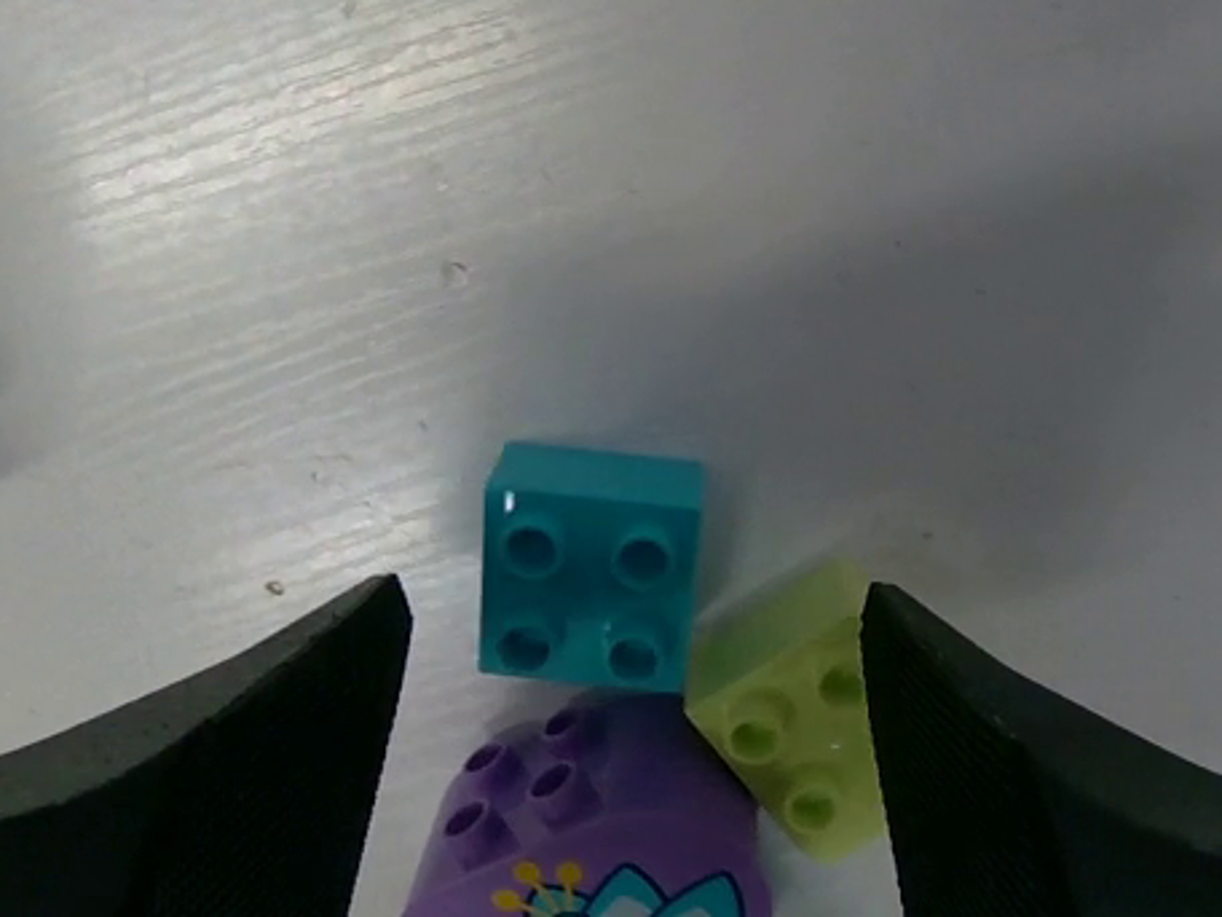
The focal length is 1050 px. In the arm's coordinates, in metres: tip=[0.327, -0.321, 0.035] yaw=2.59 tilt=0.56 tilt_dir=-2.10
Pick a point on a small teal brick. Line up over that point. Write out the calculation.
Small teal brick: pixel (588, 532)
Going straight down, the gripper lands at: (630, 594)
Gap right in the image ≈ -0.007 m
Gap up in the image ≈ 0.009 m
Image right, in the arm's axes = (cos(yaw), sin(yaw)) = (cos(2.59), sin(2.59)) = (-0.852, 0.524)
Image up, in the arm's axes = (-sin(yaw), cos(yaw)) = (-0.524, -0.852)
Move = gap right × image right + gap up × image up = -0.007 × (-0.852, 0.524) + 0.009 × (-0.524, -0.852) = (0.001, -0.011) m
Goal = tip + move = (0.327, -0.321) + (0.001, -0.011) = (0.328, -0.332) m
Length of the move = √(0.001² + (-0.011)²) = 0.011 m
Lined up to begin with (within 0.02 m)? 0.011 < 0.02, so yes
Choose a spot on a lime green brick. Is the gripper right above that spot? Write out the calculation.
Lime green brick: pixel (773, 679)
Going straight down, the gripper lands at: (630, 594)
Gap right in the image ≈ 0.021 m
Gap up in the image ≈ -0.014 m
Image right, in the arm's axes = (cos(yaw), sin(yaw)) = (cos(2.59), sin(2.59)) = (-0.852, 0.524)
Image up, in the arm's axes = (-sin(yaw), cos(yaw)) = (-0.524, -0.852)
Move = gap right × image right + gap up × image up = 0.021 × (-0.852, 0.524) + (-0.014) × (-0.524, -0.852) = (-0.011, 0.023) m
Goal = tip + move = (0.327, -0.321) + (-0.011, 0.023) = (0.316, -0.298) m
Length of the move = √((-0.011)² + 0.023²) = 0.025 m
Lined up (within 0.02 m)? 0.025 ≥ 0.02, so no
